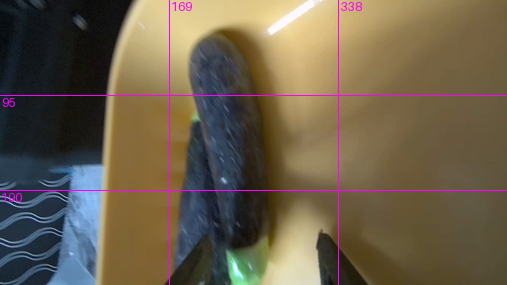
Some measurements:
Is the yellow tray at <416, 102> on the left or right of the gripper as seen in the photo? right
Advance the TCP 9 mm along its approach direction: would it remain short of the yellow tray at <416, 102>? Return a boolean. true
